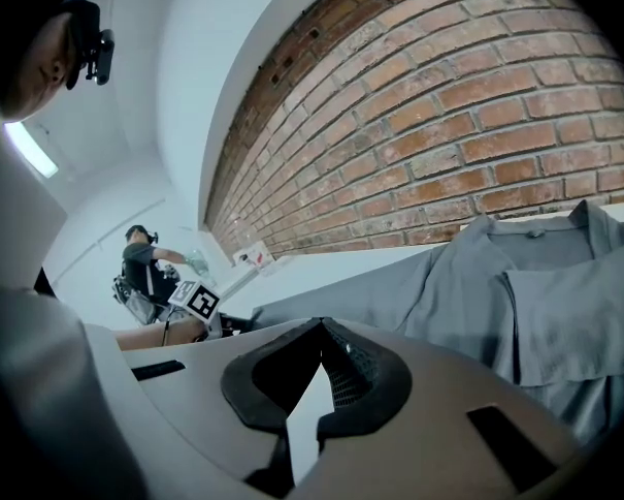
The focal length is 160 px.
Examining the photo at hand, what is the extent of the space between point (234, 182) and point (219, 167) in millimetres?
213

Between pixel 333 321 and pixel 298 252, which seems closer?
pixel 333 321

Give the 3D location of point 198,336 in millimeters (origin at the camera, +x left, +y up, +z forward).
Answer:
(225, -171, 251)

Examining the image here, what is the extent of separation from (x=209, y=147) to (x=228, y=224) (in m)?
0.85

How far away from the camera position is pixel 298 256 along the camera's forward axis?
72.4 cm

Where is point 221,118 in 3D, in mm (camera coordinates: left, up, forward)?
(378, 528, 469)

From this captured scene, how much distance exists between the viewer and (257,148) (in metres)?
0.58

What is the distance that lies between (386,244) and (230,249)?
1.85 meters

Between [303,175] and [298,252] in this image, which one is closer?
[303,175]

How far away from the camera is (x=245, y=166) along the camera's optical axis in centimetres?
70.9

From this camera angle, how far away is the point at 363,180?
398mm

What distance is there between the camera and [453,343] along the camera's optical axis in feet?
0.37

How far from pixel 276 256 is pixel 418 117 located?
987 mm

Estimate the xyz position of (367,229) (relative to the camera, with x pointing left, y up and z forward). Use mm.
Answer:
(-179, 64, 479)

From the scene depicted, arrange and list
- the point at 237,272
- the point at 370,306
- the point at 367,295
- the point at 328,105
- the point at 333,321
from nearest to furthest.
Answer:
the point at 333,321 < the point at 370,306 < the point at 367,295 < the point at 328,105 < the point at 237,272

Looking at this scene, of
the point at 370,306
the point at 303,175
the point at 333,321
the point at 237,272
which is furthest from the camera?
the point at 237,272

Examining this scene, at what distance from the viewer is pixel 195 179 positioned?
3.025ft

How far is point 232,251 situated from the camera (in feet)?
5.91

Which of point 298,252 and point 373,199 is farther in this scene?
point 298,252

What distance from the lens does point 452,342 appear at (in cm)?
11.6

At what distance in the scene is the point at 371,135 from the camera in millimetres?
313

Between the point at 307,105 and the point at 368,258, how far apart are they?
478mm

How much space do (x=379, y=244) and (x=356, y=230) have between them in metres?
0.09
